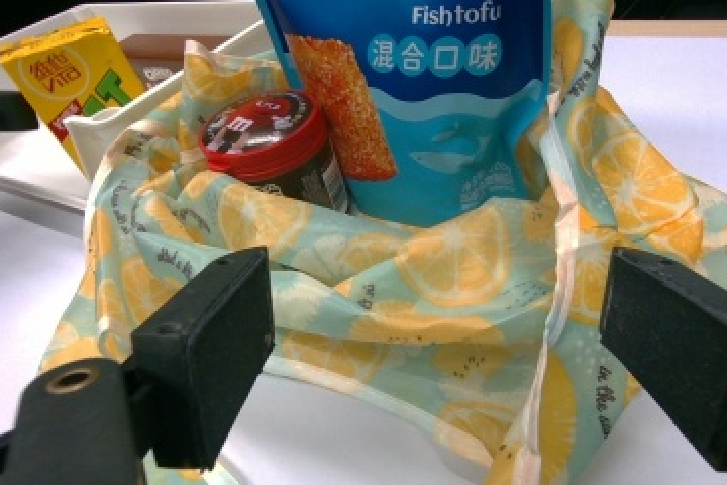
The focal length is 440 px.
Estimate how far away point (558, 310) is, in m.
0.135
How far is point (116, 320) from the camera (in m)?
0.190
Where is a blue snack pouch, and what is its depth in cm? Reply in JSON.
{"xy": [423, 75], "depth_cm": 19.0}
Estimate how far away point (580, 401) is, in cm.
13.6
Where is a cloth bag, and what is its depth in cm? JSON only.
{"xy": [437, 318], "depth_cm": 14.5}
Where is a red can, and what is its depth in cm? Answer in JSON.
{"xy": [265, 144], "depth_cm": 20.7}
